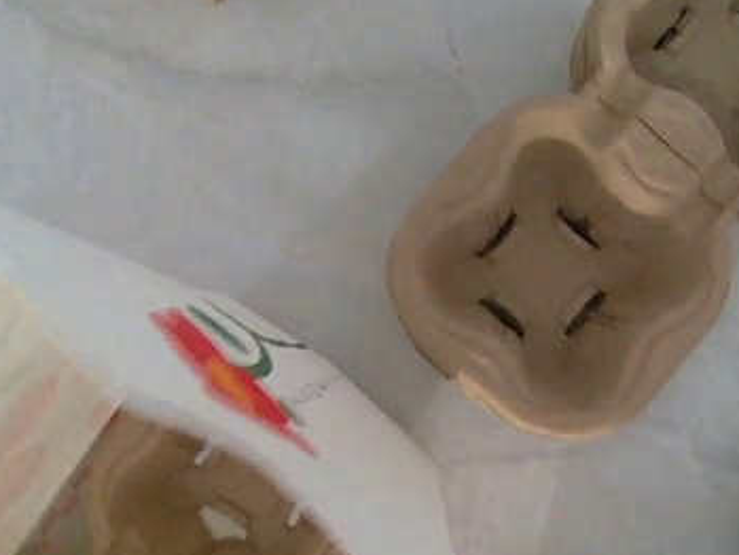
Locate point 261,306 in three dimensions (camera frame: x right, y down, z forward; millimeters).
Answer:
(-46, 13, 360)

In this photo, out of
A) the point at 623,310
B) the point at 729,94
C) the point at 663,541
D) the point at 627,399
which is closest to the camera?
the point at 627,399

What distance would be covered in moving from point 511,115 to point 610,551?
7.78 inches

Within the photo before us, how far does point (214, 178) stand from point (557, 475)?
0.647 ft

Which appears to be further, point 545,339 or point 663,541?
point 663,541

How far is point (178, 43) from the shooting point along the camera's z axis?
14.52 inches

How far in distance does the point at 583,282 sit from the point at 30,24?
10.10 inches

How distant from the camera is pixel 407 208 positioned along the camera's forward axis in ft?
1.202

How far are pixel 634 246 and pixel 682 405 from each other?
0.305 ft

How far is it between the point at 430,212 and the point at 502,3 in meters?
0.140

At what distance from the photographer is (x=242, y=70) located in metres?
0.369

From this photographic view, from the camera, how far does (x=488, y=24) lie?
0.375 m

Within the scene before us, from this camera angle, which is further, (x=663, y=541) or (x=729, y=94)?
(x=663, y=541)

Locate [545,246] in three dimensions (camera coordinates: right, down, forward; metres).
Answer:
(0.069, -0.012, 0.323)

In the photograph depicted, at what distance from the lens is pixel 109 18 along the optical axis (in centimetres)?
36.9

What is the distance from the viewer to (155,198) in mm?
363

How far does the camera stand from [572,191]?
0.311m

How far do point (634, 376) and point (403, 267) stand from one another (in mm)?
88

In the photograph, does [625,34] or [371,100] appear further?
[371,100]

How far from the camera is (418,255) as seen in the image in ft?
0.932

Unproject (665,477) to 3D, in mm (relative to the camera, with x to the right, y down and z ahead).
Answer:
(132, 89, 360)

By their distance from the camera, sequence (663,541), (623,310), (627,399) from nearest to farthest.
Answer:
(627,399), (623,310), (663,541)

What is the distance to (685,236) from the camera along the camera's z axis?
29.3cm
